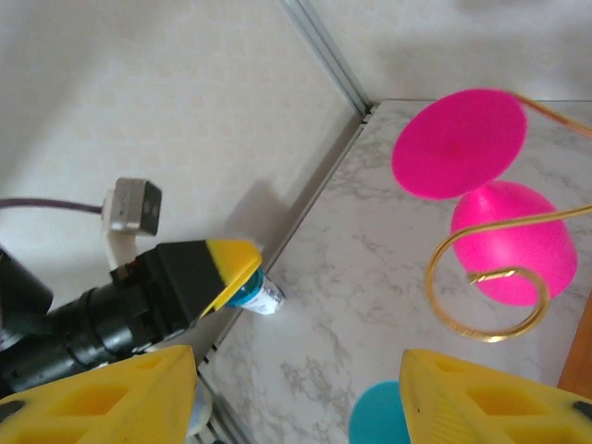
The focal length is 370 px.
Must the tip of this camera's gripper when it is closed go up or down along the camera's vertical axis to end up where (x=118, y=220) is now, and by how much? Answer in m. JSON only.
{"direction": "up", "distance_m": 0.039}

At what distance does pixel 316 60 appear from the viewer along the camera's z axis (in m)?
0.793

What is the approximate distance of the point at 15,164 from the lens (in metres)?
0.511

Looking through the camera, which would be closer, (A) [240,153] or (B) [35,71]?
(B) [35,71]

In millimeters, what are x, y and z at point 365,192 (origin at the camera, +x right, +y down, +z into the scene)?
(138, -63, 717)

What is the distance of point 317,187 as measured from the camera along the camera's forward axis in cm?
87.3

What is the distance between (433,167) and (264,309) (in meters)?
0.518

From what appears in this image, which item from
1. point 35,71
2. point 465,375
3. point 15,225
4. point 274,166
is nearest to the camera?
point 465,375

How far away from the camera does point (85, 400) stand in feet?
0.234

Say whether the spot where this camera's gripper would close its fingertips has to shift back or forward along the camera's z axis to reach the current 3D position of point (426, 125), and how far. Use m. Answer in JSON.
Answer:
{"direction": "forward", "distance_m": 0.133}

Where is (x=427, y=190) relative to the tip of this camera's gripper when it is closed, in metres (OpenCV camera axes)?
(0.073, -0.056, 0.109)

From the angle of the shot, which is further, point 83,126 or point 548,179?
point 83,126

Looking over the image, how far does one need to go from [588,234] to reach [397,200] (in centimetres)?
28.3

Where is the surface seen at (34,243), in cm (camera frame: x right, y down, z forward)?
(-39.9, 2.8, 55.1)

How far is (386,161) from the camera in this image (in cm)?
72.8

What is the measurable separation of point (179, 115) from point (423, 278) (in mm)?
492

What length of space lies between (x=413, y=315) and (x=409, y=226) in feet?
0.518

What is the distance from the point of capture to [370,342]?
0.548 m

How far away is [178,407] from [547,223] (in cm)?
26.6

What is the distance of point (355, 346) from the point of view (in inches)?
22.03

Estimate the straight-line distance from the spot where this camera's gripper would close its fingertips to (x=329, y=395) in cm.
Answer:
50.3

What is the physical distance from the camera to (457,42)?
1.911 ft

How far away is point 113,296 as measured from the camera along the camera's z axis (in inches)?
10.60

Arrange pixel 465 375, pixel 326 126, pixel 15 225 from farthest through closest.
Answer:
pixel 326 126, pixel 15 225, pixel 465 375

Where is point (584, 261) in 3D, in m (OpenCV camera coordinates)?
(0.350, 0.044, 0.437)

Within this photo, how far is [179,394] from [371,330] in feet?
1.675
